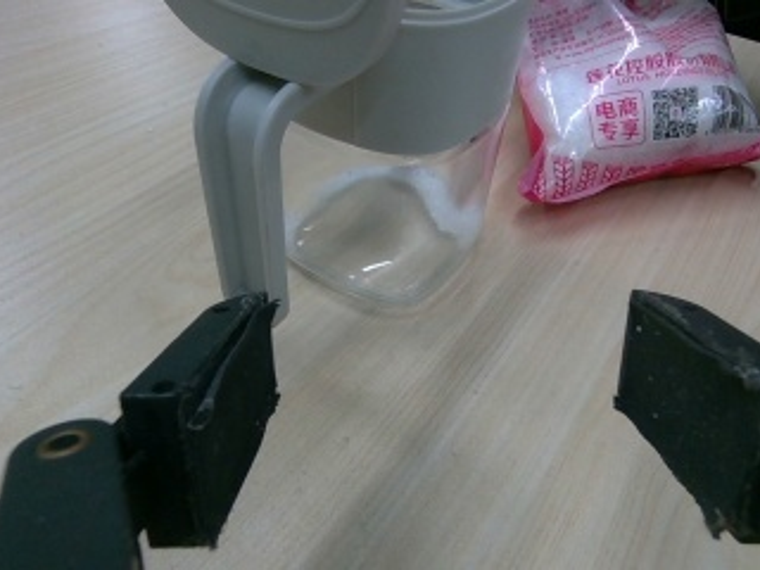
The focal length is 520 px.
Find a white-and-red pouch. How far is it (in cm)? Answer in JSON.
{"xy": [632, 93], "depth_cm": 22.3}
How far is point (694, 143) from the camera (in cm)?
23.4
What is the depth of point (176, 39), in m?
0.336
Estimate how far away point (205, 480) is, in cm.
6.9
